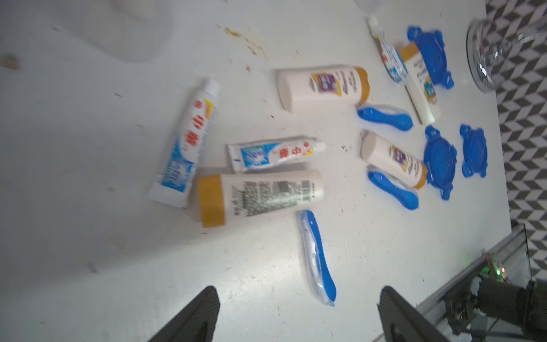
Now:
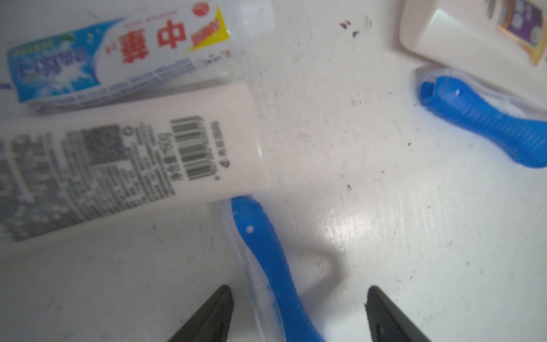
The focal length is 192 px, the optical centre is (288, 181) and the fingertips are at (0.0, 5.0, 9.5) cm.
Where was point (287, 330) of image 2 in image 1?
[320, 270]
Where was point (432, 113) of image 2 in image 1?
[373, 183]
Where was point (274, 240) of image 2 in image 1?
[318, 229]
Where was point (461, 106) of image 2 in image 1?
[382, 182]
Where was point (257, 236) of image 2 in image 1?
[313, 226]
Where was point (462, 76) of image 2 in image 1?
[382, 172]
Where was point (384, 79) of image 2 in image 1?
[356, 168]
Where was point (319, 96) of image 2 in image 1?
[333, 173]
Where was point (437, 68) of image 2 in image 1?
[374, 166]
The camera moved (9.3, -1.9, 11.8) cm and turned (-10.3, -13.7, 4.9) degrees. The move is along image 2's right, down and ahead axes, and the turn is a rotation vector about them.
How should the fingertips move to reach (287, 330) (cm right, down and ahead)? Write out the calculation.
Match in image 1: (320, 270)
Lens distortion: small
With the camera's turn undone = (320, 270) rotated by (10.3, 13.7, -4.9) degrees = (373, 231)
Parallax in y = 231 - 330 = -99 px
Pixels from centre = 231 - 181 = 50 px
Depth = (focal length × move down - pixels from centre × move ahead) / parallax = (192 × (-1.9) - 50 × 11.8) / (-99) = (-364.8 - 590) / (-99) = -954.8 / (-99) = 9.6 cm
Right of the camera ≈ -0.1 cm
Down from the camera ≈ 7.0 cm
From the fingertips = (right, down, depth) - fingertips = (-0.1, 7.0, 9.6) - (0.0, 5.0, 9.5) = (-0.1, 2.0, 0.1) cm
Between the fingers? maybe
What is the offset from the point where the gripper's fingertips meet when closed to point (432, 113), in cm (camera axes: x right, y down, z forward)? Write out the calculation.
Match in image 1: (373, 183)
Lens distortion: small, but non-square pixels can throw off triangulation
Depth by eye ≈ 10.8 cm
Right of the camera ≈ 8.1 cm
Down from the camera ≈ -3.6 cm
From the fingertips = (right, down, depth) - fingertips = (8.1, -3.6, 10.8) - (0.0, 5.0, 9.5) = (8.1, -8.6, 1.3) cm
Between the fingers? no
